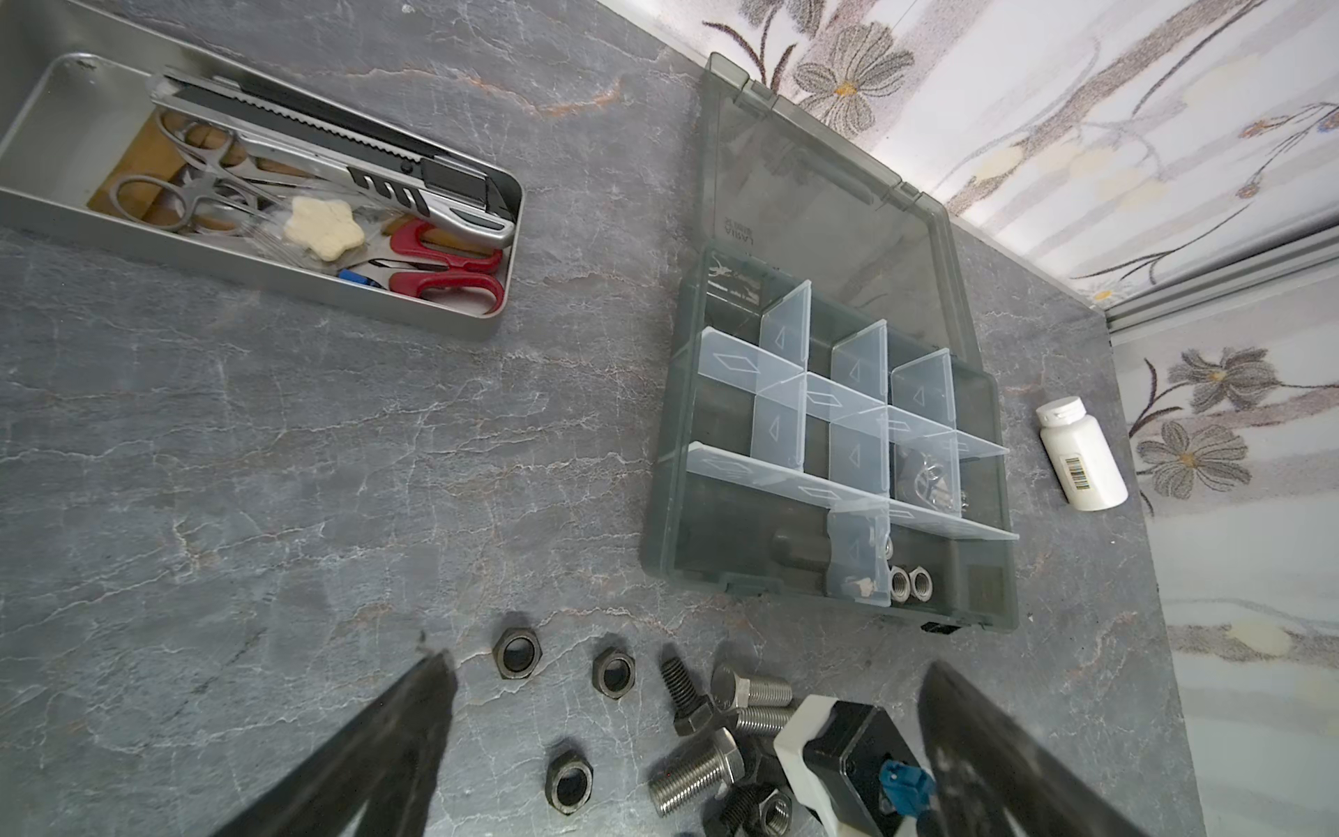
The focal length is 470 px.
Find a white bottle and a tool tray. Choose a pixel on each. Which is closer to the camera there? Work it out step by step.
White bottle: at (1071, 434), depth ≈ 47.9 cm
Tool tray: at (834, 402), depth ≈ 32.9 cm
Compare the depths: 32.9 < 47.9
Closer: tool tray
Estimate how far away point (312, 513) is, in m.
0.212
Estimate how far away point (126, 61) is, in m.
0.208
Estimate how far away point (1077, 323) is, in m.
0.623
